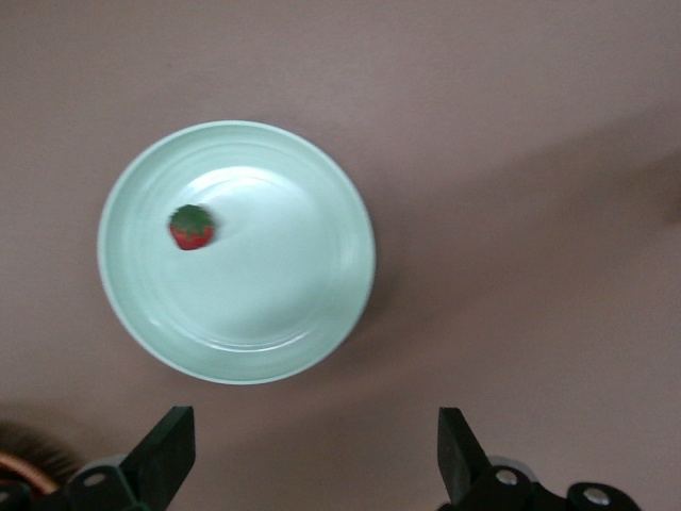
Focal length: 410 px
Relative to where the gripper currently aims, the plate at (x=282, y=281) lies 38 millimetres left and 31 millimetres up.
Projected onto the approach axis, the distance from the fingertips to the plate at (x=282, y=281) comes to 163 millimetres.
